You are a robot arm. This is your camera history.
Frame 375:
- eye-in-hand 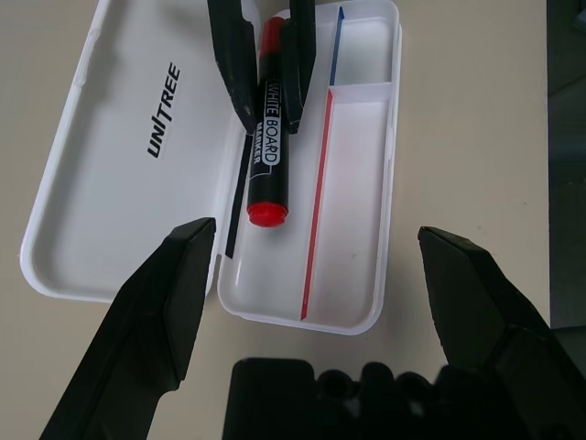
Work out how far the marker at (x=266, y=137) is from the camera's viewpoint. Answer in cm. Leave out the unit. 16.8
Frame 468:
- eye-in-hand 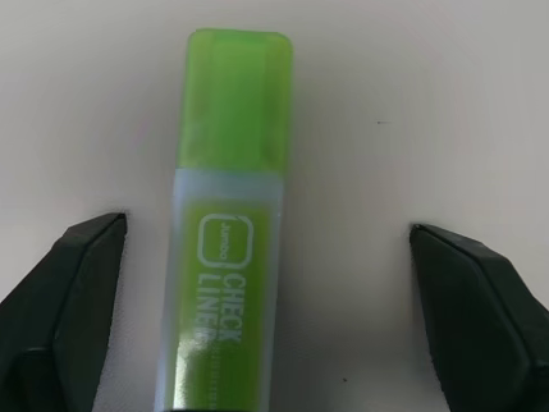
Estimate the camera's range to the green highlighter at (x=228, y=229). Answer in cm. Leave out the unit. 10.6
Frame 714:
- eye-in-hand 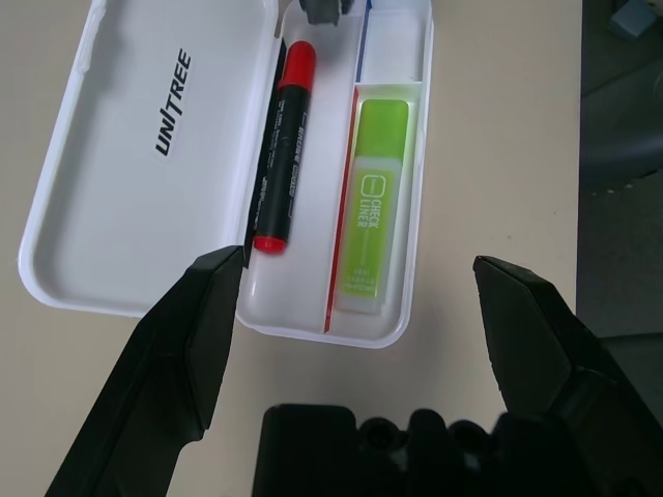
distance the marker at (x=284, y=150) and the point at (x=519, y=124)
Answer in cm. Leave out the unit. 12.3
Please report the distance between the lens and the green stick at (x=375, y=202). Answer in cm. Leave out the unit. 20.3
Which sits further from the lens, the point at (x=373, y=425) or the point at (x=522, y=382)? point at (x=522, y=382)
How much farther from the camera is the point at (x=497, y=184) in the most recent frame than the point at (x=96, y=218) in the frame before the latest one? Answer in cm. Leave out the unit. 8.4
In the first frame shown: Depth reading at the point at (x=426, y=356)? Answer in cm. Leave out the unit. 17.0
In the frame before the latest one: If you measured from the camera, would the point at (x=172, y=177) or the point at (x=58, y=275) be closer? point at (x=58, y=275)
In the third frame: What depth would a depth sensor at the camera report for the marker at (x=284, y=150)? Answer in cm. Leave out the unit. 21.6
